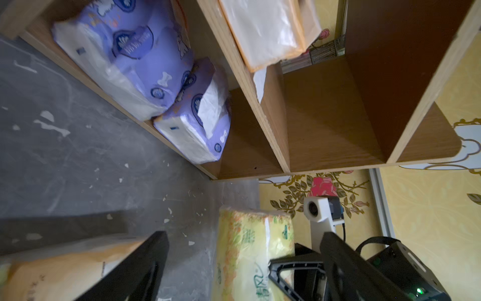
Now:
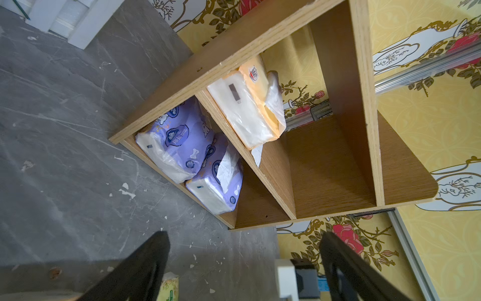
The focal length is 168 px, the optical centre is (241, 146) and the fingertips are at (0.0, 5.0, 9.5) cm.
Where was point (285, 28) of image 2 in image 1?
out of view
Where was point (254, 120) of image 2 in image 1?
[272, 5]
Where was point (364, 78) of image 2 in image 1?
out of view
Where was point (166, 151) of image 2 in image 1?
[113, 64]
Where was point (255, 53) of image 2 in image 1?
out of view
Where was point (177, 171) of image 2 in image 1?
[137, 102]
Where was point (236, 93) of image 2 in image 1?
out of view
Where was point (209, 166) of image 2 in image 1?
[187, 100]
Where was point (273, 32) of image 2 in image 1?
out of view
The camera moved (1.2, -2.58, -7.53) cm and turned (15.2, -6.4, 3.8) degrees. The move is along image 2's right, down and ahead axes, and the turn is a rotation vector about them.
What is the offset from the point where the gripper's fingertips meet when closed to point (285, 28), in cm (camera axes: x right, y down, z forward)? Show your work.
Match in image 1: out of view, so can't triangulate
Estimated depth ≈ 13.3 cm
Right of the camera ≈ 3.4 cm
Down from the camera ≈ -8.7 cm
From the fingertips = (right, down, depth) − fingertips = (3.4, -8.7, 13.3) − (0.0, 5.0, 9.5) = (3.4, -13.7, 3.8) cm
Would closing now pinch that exact spot? no
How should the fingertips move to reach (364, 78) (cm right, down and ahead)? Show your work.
Match in image 1: out of view, so can't triangulate
Estimated depth ≈ 15.4 cm
Right of the camera ≈ 11.3 cm
Down from the camera ≈ -5.8 cm
From the fingertips = (right, down, depth) − fingertips = (11.3, -5.8, 15.4) − (0.0, 5.0, 9.5) = (11.3, -10.8, 5.9) cm
Would closing now pinch that exact spot? no
